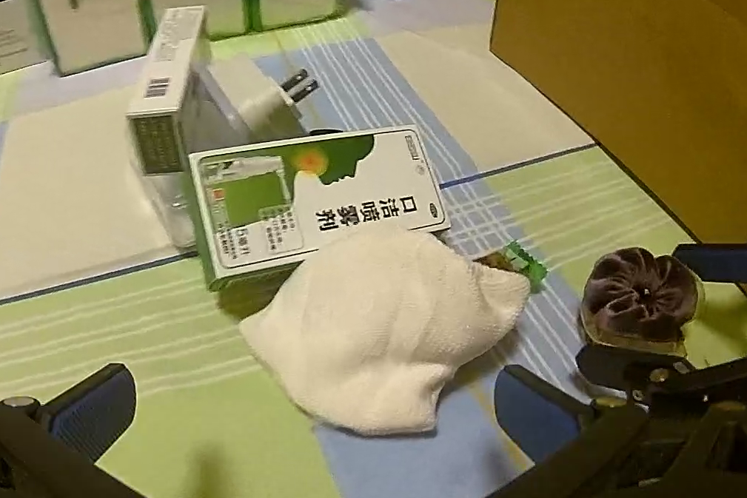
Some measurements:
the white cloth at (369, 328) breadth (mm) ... 74
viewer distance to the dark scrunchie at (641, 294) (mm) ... 212
